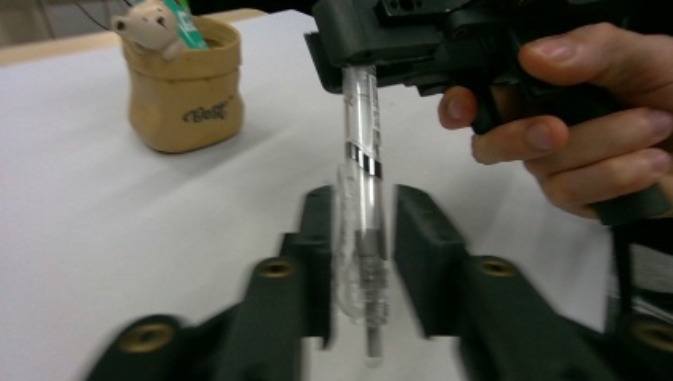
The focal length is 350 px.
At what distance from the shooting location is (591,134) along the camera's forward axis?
0.494ft

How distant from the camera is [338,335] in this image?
175 millimetres

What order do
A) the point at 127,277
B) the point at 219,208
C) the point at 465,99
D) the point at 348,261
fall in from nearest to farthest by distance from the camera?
the point at 348,261 < the point at 465,99 < the point at 127,277 < the point at 219,208

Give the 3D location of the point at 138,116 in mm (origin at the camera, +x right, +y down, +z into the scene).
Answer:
(-142, -53, 245)

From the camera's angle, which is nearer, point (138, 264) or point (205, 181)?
point (138, 264)

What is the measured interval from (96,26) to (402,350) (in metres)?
1.97

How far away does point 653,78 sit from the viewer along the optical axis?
0.15 meters

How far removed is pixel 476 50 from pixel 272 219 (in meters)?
0.15

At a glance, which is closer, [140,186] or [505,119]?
[505,119]

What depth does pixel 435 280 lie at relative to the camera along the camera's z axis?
0.07 m

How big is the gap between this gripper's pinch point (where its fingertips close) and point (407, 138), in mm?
226

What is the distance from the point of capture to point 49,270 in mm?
178

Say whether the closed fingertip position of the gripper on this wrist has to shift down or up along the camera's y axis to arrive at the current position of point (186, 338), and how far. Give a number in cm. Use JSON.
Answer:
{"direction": "down", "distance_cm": 1.7}

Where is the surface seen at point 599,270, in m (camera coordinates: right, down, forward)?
(0.181, 0.055, 0.236)

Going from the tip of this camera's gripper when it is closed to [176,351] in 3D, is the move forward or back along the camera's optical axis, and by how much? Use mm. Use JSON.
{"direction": "back", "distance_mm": 59}

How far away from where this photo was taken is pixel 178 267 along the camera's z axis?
19.1cm

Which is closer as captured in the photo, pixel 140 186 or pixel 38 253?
pixel 38 253

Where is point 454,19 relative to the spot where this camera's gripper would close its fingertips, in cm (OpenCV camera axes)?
(3.3, -6.9, 1.0)

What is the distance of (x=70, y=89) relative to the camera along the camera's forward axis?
0.31m

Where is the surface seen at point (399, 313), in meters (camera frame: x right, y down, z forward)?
(0.034, 0.067, 0.189)

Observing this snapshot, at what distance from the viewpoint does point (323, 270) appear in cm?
7.2

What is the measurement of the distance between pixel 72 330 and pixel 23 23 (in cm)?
193.4

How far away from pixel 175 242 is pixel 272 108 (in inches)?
6.73

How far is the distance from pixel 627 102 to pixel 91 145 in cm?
33.2

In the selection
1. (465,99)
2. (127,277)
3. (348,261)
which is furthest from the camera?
(127,277)

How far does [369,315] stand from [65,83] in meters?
0.36

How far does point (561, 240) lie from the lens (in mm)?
252
